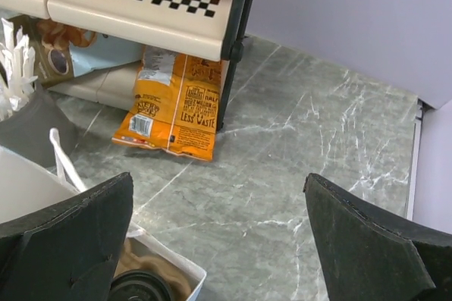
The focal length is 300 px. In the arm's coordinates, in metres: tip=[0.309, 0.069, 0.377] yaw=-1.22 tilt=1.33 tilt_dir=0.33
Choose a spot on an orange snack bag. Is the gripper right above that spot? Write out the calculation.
Orange snack bag: at (173, 116)
Where the gripper would land: (211, 253)
Gap right in the picture ≈ -0.074 m
Gap up in the picture ≈ 0.216 m
Picture right, in the arm's axes = (cos(yaw), sin(yaw)) = (cos(-1.22), sin(-1.22)) = (0.344, -0.939)
Picture up, in the arm's axes = (-sin(yaw), cos(yaw)) = (0.939, 0.344)
Move = gap right × picture right + gap up × picture up = -0.074 × (0.344, -0.939) + 0.216 × (0.939, 0.344) = (0.177, 0.144) m
Target = tip + move = (0.309, 0.069) + (0.177, 0.144) = (0.486, 0.213) m
Length of the move = √(0.177² + 0.144²) = 0.228 m
Lined up (within 0.02 m)? 0.228 ≥ 0.02, so no
